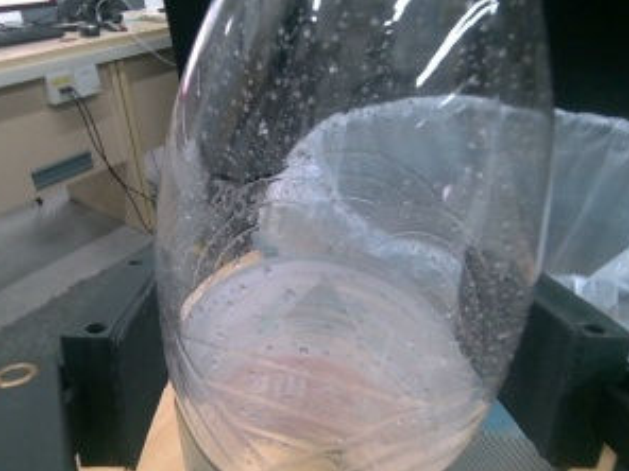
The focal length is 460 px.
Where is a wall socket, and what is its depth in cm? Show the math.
Location: (79, 77)
Opposite edges: (47, 91), (98, 77)
Apparent size = √((98 - 47)² + (91 - 77)²) = 53 px
True size ≈ 16.5 cm
Depth = focal length · true size / apparent size = 460 · 16.5 / 53 = 143.2 cm
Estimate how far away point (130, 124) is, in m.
1.63
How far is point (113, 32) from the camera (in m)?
1.56
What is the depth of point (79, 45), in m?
1.41
